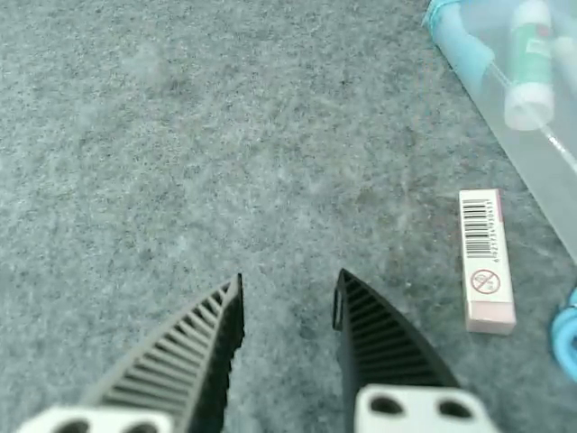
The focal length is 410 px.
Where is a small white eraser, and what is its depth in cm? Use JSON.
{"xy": [489, 304], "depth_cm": 14.7}
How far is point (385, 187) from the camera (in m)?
0.183
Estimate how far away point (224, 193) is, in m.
0.189
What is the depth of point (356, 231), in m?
0.176
